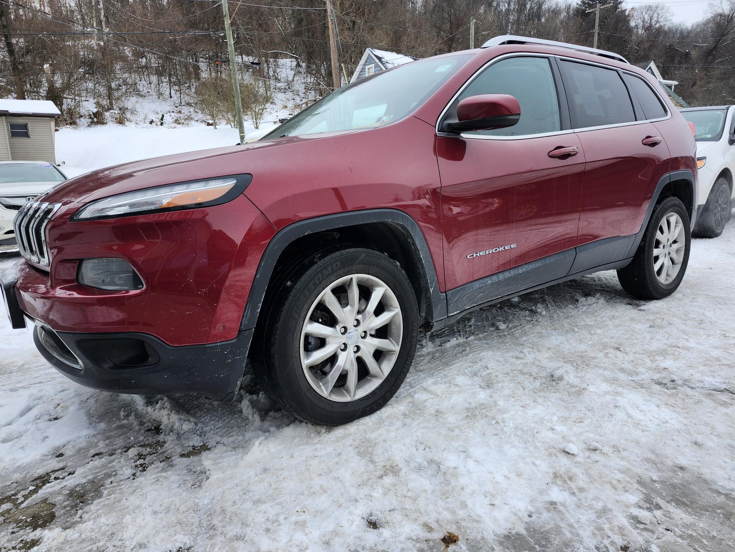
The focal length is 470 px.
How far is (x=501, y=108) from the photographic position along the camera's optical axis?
6.95 feet

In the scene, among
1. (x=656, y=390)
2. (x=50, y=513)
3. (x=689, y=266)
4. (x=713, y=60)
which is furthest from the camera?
(x=713, y=60)

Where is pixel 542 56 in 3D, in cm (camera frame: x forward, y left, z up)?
(288, -108, 135)

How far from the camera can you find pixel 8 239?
265 inches

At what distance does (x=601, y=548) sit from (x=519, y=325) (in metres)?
1.93

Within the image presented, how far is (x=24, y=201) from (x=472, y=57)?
7206 mm

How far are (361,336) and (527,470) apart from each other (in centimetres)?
84

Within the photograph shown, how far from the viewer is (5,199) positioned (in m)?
6.82

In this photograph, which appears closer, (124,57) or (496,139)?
(496,139)

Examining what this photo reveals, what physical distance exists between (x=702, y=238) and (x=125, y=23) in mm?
40419

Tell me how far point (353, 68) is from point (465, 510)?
3638cm

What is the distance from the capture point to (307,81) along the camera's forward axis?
37.4 m

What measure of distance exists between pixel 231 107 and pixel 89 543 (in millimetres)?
29072

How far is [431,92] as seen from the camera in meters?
2.36

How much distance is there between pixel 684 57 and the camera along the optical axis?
174 ft

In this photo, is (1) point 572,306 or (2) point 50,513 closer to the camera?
(2) point 50,513

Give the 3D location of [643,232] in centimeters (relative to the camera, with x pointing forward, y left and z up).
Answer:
(343, -203, 32)

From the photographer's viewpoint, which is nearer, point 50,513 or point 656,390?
point 50,513

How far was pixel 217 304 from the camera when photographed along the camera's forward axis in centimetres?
170

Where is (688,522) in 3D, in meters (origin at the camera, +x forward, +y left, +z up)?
(1.53, -1.06, -0.81)

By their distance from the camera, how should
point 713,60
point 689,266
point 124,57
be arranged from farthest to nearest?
point 713,60, point 124,57, point 689,266

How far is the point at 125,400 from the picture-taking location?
96.6 inches

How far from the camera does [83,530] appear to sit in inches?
61.6
